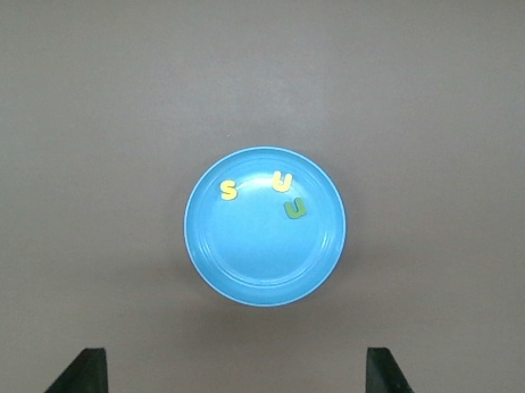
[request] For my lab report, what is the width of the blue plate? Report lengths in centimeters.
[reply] Approximately 19.6 cm.
